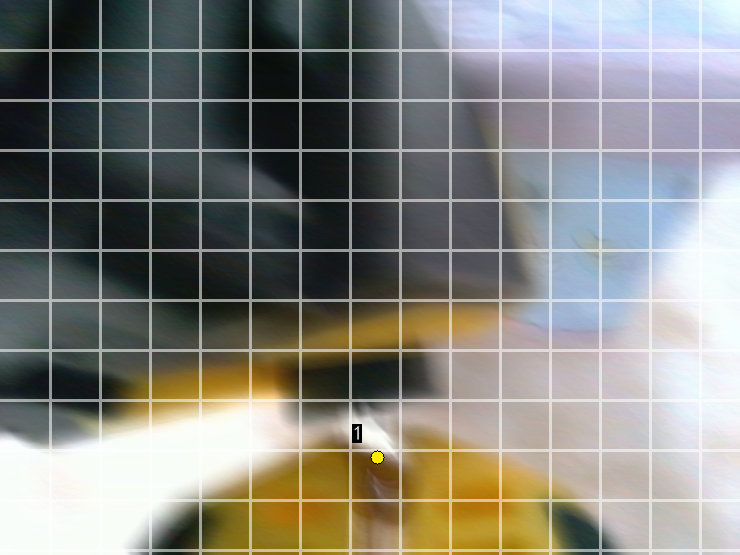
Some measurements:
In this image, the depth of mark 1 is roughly 8 centimetres.
